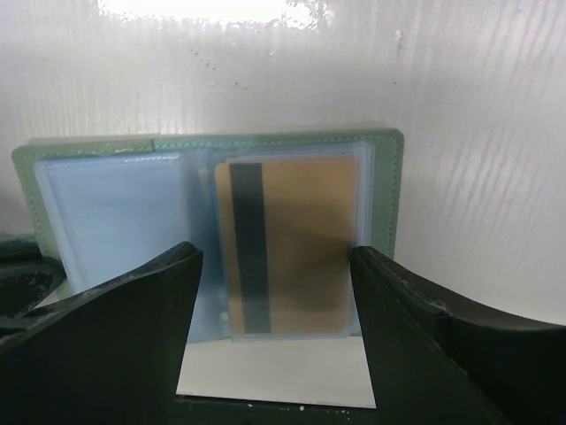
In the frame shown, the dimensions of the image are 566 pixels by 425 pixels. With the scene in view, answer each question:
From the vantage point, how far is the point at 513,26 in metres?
0.129

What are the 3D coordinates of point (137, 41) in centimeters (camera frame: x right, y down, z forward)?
(-5.4, -6.1, 12.7)

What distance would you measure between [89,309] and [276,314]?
0.331 feet

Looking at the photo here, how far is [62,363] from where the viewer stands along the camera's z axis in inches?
2.27

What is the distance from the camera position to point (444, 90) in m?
0.137

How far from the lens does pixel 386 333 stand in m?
0.104

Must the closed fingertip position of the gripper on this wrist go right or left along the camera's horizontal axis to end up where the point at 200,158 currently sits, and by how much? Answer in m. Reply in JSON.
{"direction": "left", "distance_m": 0.031}

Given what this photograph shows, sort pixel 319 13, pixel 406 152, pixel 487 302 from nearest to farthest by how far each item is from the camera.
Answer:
pixel 319 13 → pixel 406 152 → pixel 487 302

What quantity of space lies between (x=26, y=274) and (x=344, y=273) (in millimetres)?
136

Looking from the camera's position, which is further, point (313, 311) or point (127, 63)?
point (313, 311)

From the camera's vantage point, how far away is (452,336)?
6.6cm

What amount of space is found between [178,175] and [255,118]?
3.8cm

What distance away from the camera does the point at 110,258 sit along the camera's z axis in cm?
15.3

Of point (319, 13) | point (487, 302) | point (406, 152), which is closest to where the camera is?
point (319, 13)

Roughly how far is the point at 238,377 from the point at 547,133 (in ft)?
0.620

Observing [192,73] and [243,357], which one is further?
[243,357]

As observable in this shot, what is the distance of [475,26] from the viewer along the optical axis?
0.129m

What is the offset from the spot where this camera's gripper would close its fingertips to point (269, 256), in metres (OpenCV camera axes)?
(-0.004, 0.002, 0.002)

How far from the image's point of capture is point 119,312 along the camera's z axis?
7.9 cm

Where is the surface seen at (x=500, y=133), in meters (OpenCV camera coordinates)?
(0.089, -0.031, 0.144)

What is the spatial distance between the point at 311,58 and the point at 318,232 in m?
0.068

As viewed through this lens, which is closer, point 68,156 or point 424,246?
point 68,156

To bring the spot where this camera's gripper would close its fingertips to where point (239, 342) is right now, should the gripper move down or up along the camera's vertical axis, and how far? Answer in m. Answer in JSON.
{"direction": "down", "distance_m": 0.048}

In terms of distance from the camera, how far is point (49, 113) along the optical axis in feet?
0.443

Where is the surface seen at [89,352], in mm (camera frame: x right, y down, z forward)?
(-37, 27, 65)

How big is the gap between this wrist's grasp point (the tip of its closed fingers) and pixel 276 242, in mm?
5

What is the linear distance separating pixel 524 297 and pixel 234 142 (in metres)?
0.163
